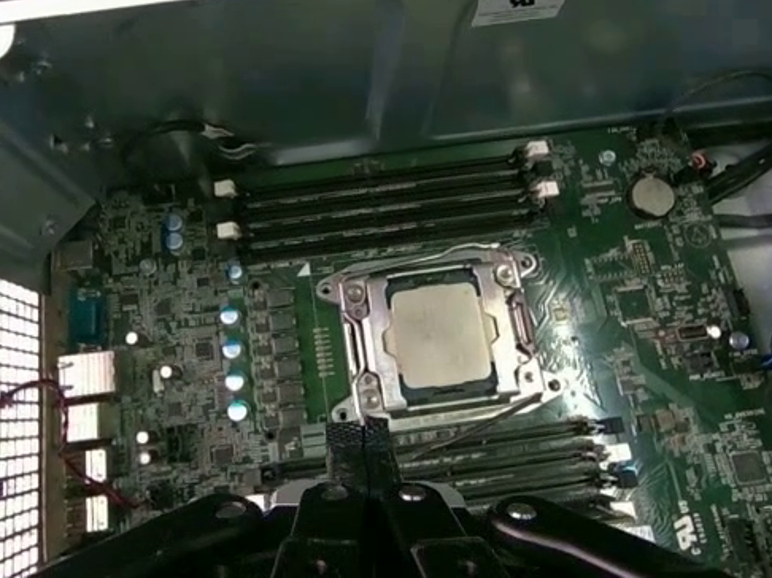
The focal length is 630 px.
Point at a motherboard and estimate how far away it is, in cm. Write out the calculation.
Pixel: (542, 285)
Edge pixels: (69, 351), (758, 351)
Apparent size = 758 − 69 = 689 px
Actual size ≈ 30.7 cm
Depth = focal length × actual size / apparent size = 630 × 30.7 / 689 = 28.1 cm
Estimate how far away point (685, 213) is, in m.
0.30
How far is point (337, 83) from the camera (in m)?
0.25
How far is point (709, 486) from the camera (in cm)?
26.3
